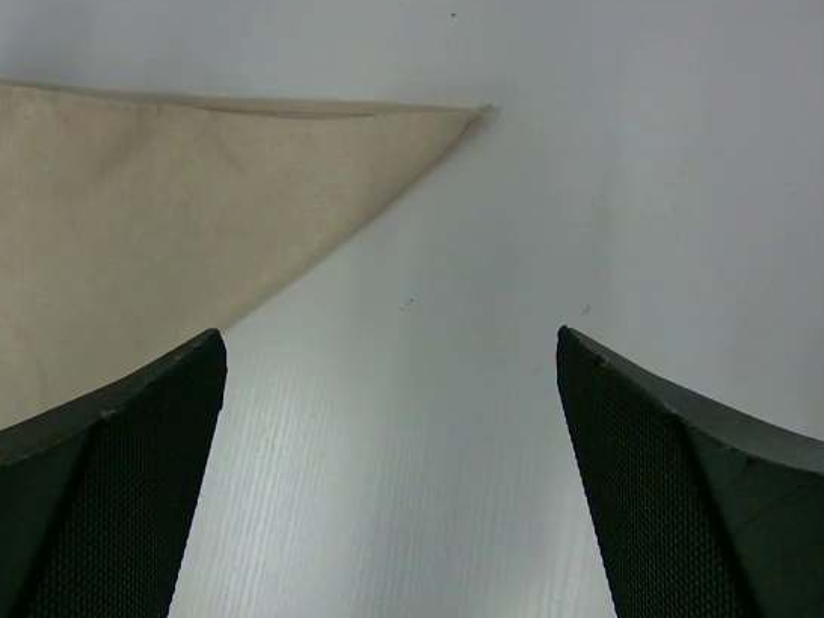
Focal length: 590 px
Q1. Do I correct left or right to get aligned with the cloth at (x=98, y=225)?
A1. Left

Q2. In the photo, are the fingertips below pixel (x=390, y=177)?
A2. Yes

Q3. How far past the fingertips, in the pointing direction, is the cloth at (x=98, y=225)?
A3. 21.3 cm

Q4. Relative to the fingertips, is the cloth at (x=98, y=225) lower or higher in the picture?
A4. Higher

